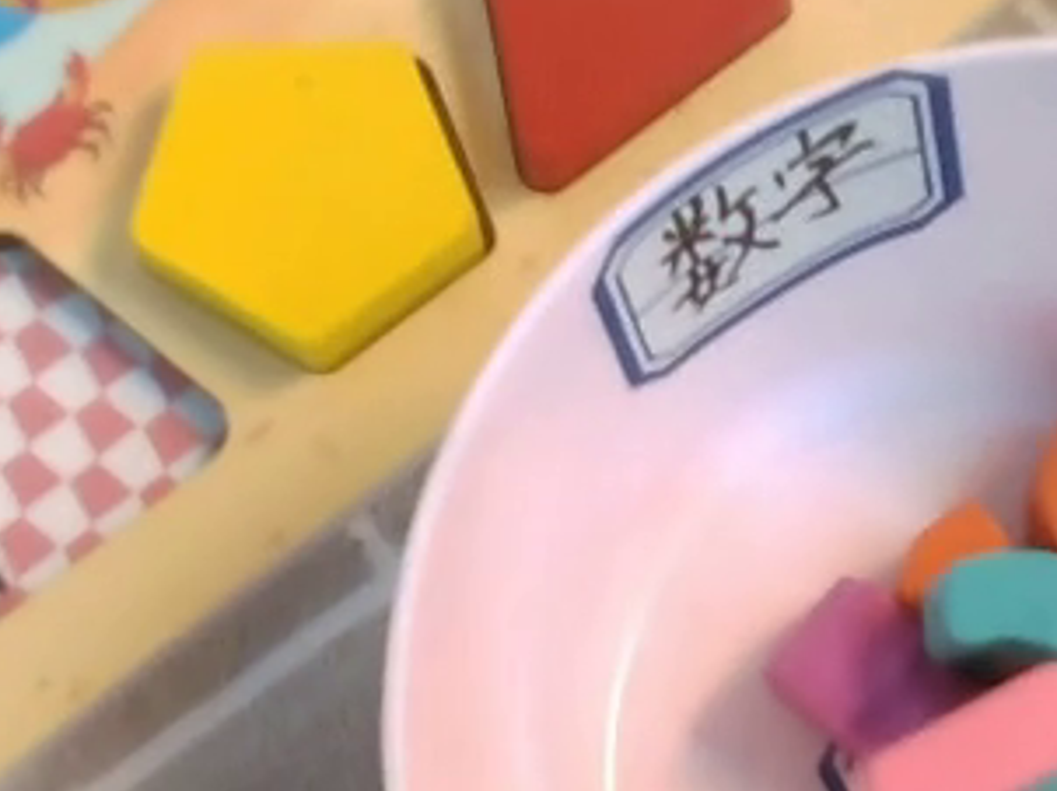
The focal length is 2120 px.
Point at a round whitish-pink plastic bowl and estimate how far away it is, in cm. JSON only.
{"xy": [617, 694], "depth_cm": 22.0}
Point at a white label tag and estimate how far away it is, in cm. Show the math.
Pixel: (785, 222)
Opposite edges: (598, 319), (952, 113)
Apparent size = √((952 − 598)² + (319 − 113)²) = 410 px
Actual size ≈ 3.8 cm
Distance = focal length × actual size / apparent size = 2120 × 3.8 / 410 = 19.6 cm
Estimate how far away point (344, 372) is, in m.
0.228
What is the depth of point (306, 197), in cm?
22.6
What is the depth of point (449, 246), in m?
0.226
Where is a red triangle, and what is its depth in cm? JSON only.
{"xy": [610, 12], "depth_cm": 23.7}
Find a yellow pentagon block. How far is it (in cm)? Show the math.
Pixel: (309, 194)
Opposite edges: (200, 51), (401, 315)
Apparent size = √((401 − 200)² + (315 − 51)²) = 332 px
Actual size ≈ 3.6 cm
Distance = focal length × actual size / apparent size = 2120 × 3.6 / 332 = 23.0 cm
